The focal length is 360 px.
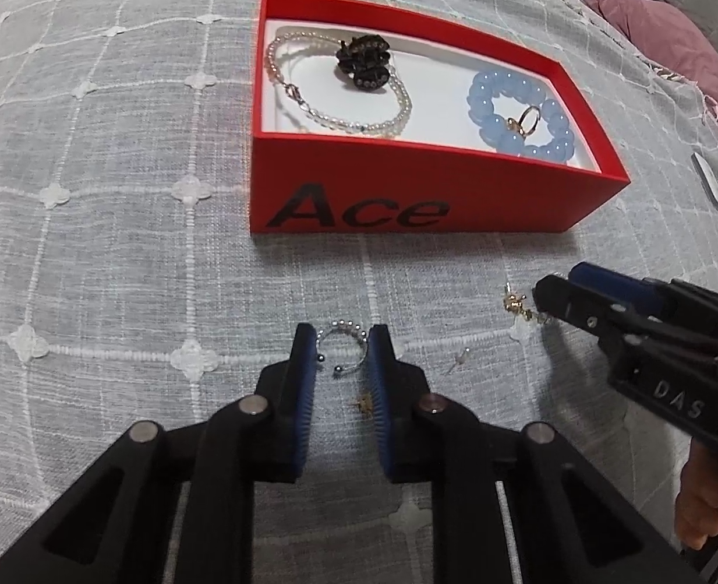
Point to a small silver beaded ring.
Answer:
[342, 350]

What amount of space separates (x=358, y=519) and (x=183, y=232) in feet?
0.423

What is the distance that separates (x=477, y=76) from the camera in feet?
0.491

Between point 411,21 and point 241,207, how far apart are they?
119 mm

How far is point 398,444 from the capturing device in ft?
0.244

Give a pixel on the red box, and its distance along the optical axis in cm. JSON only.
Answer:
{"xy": [414, 206], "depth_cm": 13.3}

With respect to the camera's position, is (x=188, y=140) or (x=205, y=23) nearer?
(x=188, y=140)

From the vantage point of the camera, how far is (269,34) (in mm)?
117

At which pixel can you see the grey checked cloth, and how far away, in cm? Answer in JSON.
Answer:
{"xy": [64, 229], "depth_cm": 11.2}

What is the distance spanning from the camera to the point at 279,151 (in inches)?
3.58

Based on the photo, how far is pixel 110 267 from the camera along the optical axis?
11.6 centimetres

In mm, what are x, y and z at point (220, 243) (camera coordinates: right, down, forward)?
(-54, -18, 132)

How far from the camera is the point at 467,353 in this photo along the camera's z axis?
0.146m

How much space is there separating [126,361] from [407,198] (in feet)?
0.391

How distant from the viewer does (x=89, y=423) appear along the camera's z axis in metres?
0.096

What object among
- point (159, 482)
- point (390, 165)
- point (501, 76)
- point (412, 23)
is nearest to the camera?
point (159, 482)

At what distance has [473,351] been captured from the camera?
0.148 m

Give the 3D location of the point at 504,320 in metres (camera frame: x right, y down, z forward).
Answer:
(0.067, 0.014, 0.155)

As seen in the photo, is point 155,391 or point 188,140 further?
point 188,140

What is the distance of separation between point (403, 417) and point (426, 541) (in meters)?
0.080
